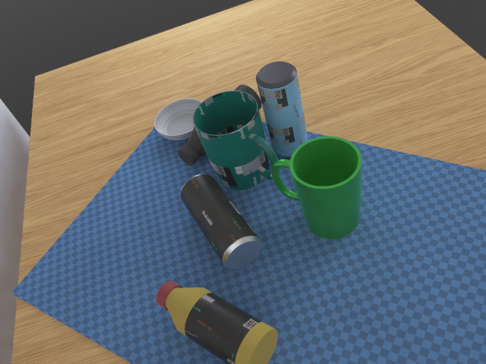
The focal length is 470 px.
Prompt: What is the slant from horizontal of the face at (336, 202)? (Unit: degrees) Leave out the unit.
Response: 87

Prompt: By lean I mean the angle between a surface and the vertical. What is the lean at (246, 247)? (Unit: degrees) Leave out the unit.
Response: 0

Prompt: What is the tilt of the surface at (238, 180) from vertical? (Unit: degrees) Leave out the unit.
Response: 4

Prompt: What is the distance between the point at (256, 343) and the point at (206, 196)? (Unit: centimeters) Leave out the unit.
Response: 21

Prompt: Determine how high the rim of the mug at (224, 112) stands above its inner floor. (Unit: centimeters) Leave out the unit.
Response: 11

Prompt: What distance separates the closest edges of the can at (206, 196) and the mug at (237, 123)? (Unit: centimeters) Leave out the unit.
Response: 1

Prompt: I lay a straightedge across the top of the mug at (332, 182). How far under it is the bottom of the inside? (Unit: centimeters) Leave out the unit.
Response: 10

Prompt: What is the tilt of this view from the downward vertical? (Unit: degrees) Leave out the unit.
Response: 43

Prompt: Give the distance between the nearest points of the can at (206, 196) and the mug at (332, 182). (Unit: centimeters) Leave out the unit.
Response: 6

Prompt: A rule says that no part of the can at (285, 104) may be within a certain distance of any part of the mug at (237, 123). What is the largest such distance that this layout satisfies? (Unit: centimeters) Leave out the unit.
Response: 1

